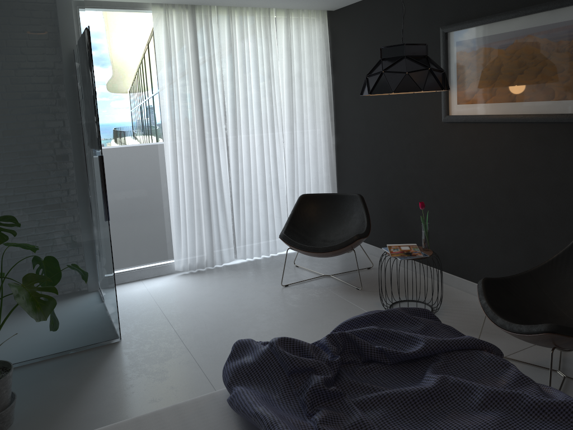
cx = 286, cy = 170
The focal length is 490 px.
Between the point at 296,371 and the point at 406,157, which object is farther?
the point at 406,157

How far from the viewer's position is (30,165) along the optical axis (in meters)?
3.04

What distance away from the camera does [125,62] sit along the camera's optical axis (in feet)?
14.5

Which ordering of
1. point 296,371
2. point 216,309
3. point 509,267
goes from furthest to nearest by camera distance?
point 216,309, point 509,267, point 296,371

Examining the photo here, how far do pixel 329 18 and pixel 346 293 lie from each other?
286cm

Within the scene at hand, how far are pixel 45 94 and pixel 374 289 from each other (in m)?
2.82

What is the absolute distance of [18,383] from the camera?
291cm

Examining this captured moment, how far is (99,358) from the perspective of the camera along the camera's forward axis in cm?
316

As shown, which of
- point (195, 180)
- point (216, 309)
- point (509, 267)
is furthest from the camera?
point (195, 180)

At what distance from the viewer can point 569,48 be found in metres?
2.93

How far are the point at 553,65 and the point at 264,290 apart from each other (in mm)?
2705

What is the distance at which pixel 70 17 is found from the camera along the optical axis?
10.1 ft

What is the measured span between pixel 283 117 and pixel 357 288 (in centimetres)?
190

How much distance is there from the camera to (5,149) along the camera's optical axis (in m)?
2.97

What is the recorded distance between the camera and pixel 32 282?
225cm

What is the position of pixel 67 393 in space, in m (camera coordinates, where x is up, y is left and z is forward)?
(-1.25, 1.22, 2.77)

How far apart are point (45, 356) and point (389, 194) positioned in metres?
3.05

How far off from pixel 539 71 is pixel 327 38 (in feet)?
8.20

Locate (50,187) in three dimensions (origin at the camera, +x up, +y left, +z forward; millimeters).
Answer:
(-103, 1480, 3102)

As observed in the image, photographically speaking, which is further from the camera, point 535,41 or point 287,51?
point 287,51

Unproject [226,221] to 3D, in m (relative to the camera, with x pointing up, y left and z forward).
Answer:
(-0.50, 0.59, 4.88)

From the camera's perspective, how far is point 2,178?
2.98 m

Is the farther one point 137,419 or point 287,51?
point 287,51
